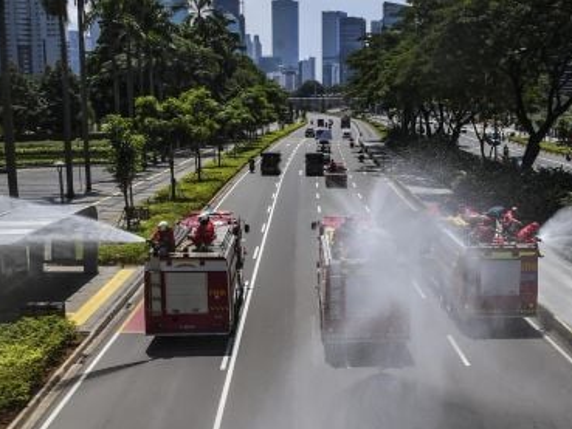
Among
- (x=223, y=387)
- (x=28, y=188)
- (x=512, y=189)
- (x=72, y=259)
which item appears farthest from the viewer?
(x=28, y=188)

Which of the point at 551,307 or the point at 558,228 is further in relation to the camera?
the point at 558,228

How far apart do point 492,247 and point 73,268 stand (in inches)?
642

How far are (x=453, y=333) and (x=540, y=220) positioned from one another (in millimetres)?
15224

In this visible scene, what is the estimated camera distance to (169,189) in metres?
48.9

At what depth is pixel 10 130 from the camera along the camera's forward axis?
37.3 meters

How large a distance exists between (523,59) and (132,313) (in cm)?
2583

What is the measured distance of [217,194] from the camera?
2005 inches

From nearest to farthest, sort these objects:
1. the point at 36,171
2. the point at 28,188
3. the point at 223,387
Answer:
1. the point at 223,387
2. the point at 28,188
3. the point at 36,171

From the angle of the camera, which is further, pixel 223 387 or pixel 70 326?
pixel 70 326

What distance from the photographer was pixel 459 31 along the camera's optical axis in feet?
128

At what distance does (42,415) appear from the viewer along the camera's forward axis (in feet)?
51.9

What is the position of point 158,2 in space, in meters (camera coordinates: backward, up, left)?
(-79.02, 21.88, 12.99)

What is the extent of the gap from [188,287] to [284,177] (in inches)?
1782

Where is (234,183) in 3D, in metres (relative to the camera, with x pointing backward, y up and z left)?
(-59.06, 2.41, 3.91)

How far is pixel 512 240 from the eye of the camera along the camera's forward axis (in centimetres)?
2029

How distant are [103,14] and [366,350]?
5254 cm

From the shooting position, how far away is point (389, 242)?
2083 centimetres

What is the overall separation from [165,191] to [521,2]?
24.3 metres

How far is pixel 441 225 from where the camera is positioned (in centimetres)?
2463

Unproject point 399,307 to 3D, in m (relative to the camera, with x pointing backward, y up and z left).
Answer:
(-18.87, -2.35, -2.86)

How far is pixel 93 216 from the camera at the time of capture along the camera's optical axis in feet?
93.4

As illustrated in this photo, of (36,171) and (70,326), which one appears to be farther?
(36,171)
